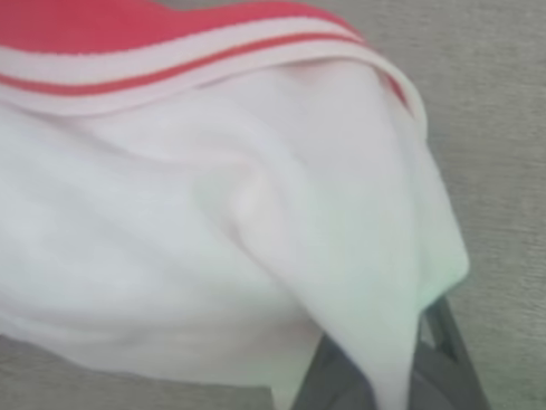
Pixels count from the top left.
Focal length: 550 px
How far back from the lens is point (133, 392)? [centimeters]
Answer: about 17.8 cm
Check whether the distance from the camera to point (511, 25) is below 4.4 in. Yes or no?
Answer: no
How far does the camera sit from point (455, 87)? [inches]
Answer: about 7.3 in
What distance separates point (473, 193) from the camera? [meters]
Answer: about 0.172 m
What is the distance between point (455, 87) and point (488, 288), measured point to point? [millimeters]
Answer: about 71 mm
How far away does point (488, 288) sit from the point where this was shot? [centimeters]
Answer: about 16.2 cm
